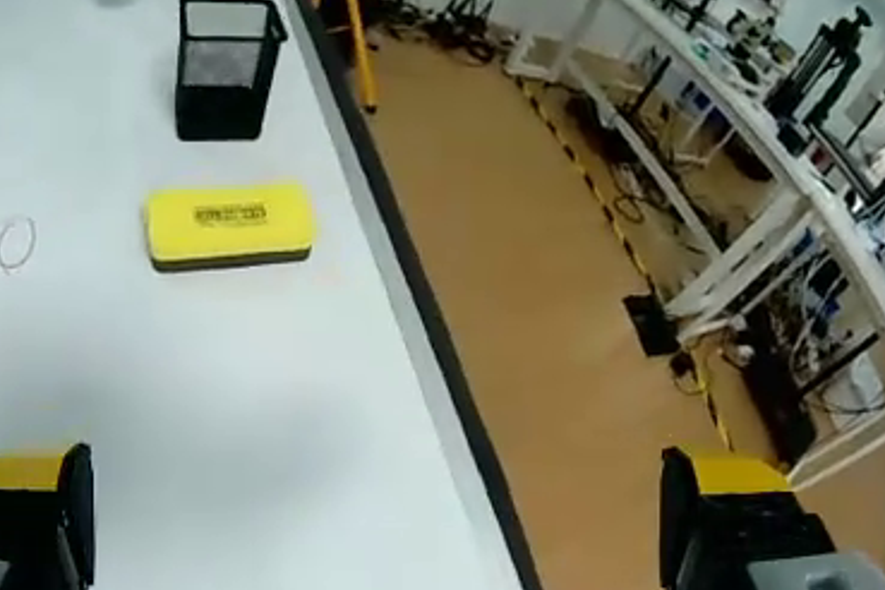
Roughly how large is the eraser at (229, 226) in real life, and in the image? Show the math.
Actual size ~ 10.9 cm
Opposite edges: (144, 232), (312, 221)
Size in the image = sqrt((312 - 144)**2 + (232 - 221)**2) = 168 px
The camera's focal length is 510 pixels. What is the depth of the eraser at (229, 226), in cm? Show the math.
Distance = focal length * actual size / size in the image = 510 * 10.9 / 168 = 33.1 cm
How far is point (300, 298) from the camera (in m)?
0.323
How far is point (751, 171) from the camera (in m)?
3.089
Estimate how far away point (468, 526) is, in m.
0.252
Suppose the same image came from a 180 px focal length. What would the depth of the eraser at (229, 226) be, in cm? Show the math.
Distance = focal length * actual size / size in the image = 180 * 10.9 / 168 = 11.7 cm
